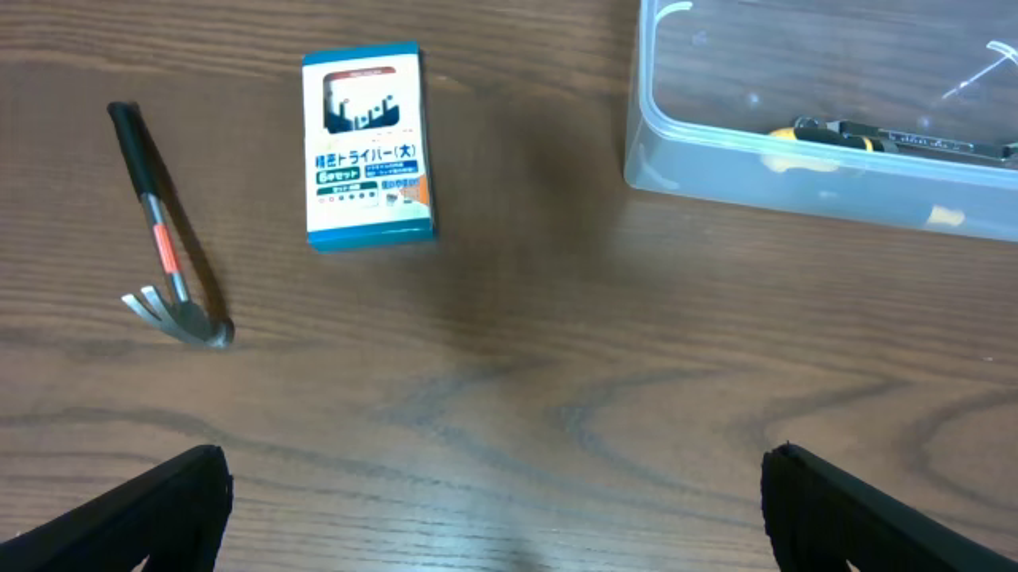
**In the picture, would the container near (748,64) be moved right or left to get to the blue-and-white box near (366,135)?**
left

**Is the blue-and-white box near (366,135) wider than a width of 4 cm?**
yep

